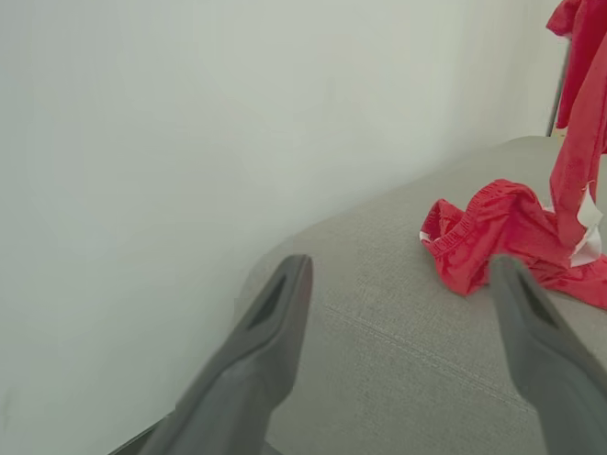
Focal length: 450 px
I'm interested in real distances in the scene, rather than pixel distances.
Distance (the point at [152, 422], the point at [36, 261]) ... 31.4cm.
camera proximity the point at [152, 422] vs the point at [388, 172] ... The point at [152, 422].
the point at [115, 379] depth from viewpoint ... 62.8cm.
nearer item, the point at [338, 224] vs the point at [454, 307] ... The point at [454, 307].
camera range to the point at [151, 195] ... 55.7cm.
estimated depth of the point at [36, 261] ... 49.9cm.
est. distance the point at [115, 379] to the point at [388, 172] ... 57.0cm.
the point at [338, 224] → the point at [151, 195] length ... 21.8cm.
